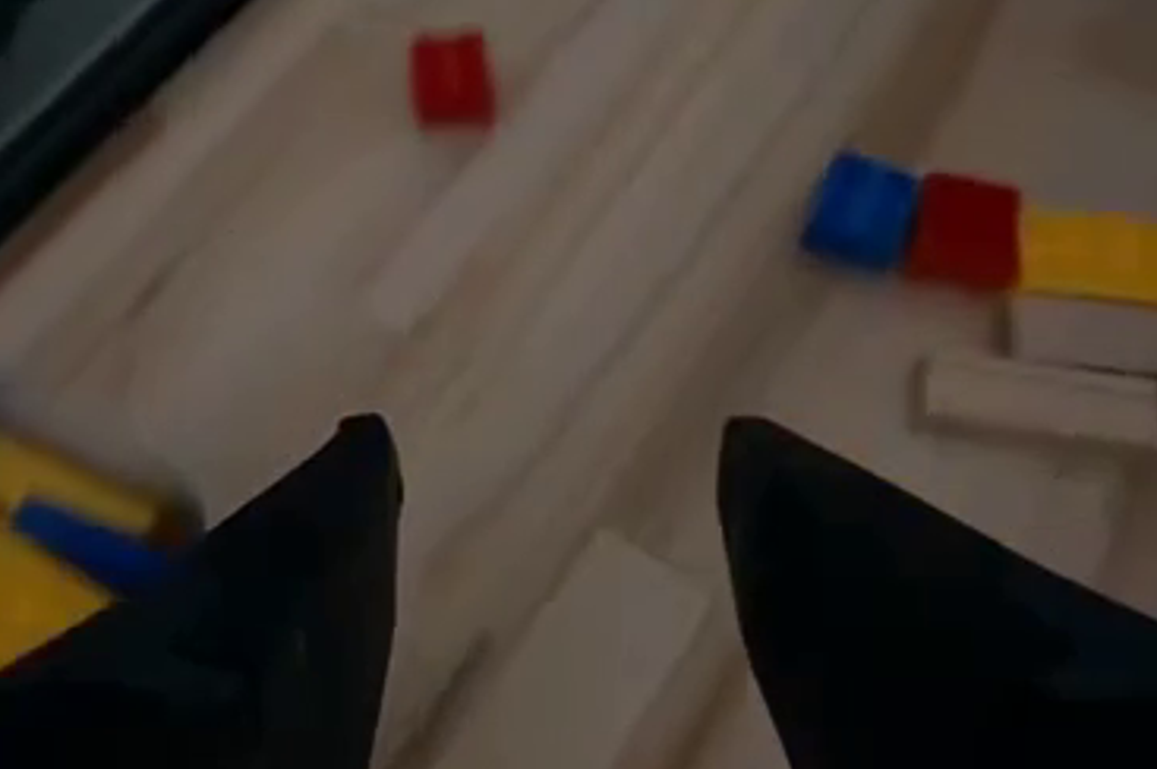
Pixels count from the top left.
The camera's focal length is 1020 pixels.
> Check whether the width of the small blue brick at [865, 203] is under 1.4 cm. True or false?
False
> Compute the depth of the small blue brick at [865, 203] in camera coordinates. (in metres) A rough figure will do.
Somewhere near 0.36 m.
